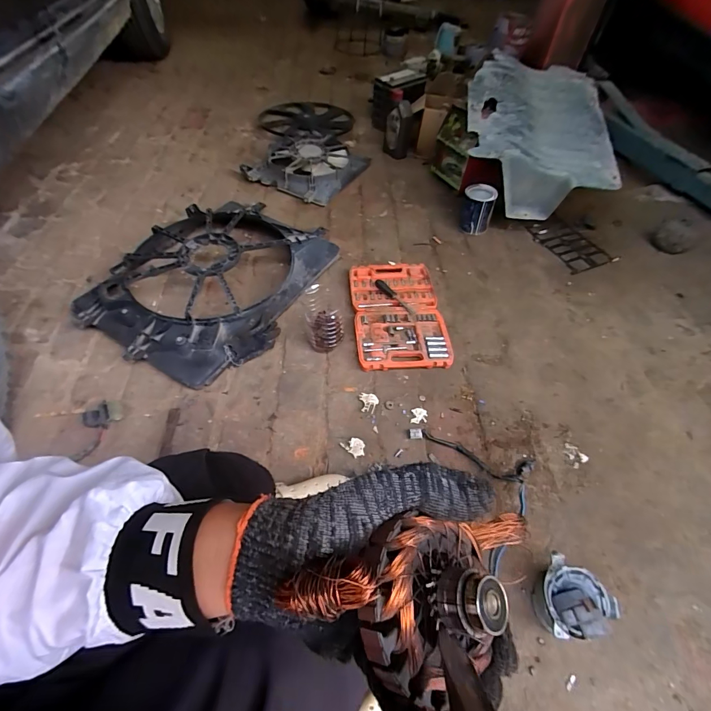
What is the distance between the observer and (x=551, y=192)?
1.168m

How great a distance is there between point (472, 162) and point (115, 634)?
1.441m

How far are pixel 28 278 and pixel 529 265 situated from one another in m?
1.578

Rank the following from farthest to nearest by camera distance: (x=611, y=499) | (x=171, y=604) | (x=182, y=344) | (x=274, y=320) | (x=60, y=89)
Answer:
(x=60, y=89) → (x=274, y=320) → (x=182, y=344) → (x=611, y=499) → (x=171, y=604)

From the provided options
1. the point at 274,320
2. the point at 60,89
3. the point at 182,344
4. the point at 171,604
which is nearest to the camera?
the point at 171,604

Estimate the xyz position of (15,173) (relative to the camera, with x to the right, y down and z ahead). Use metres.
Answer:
(-1.333, -0.712, 1.427)

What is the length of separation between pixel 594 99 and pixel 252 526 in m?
1.753

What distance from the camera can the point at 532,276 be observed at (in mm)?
1184

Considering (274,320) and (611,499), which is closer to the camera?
(611,499)

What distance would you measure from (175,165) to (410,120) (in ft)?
3.392

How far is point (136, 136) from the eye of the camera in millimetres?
1670

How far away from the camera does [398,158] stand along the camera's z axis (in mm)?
1587

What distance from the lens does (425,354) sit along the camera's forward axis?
0.950m

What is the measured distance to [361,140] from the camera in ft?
5.578

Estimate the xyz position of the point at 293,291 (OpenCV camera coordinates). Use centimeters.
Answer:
(-18.1, -18.5, 105.8)

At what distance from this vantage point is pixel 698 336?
103.5cm

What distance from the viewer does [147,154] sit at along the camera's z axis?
160.7 cm

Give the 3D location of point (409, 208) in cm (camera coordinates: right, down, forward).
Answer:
(20.3, -55.3, 137.2)

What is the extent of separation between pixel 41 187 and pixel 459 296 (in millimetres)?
1622

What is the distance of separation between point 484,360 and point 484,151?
26.19 inches

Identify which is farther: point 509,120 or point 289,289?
point 509,120

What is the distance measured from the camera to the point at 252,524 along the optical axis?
0.623 ft
